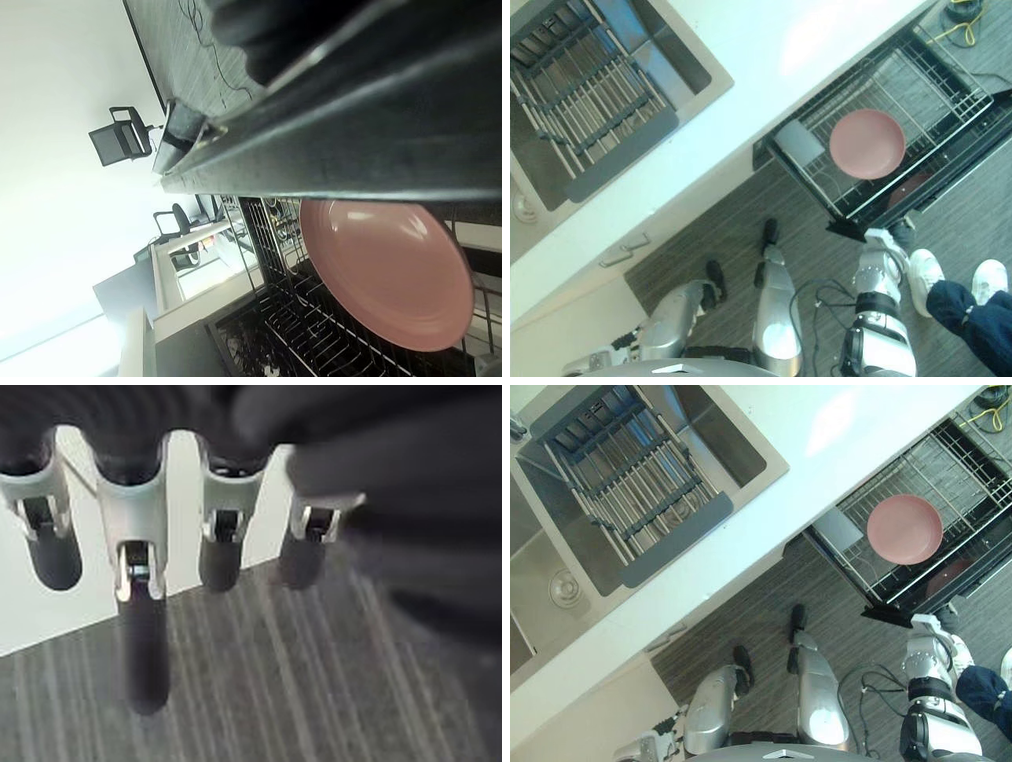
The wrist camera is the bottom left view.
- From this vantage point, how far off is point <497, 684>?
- Its depth is about 7.6 centimeters.
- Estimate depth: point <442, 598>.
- 7.4 centimeters or so.
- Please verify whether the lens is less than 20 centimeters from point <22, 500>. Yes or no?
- Yes
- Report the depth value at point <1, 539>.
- Roughly 54.0 centimeters.
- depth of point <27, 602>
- Close to 66.8 centimeters.
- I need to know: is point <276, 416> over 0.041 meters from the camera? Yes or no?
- Yes
